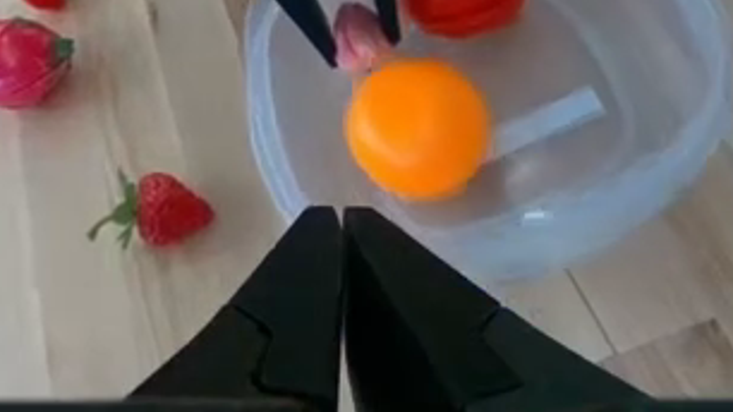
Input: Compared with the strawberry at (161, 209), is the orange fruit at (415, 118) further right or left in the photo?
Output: Right.
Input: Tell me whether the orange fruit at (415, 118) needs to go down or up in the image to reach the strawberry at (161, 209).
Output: Down.
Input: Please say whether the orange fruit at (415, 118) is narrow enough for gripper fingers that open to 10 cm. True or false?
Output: True.
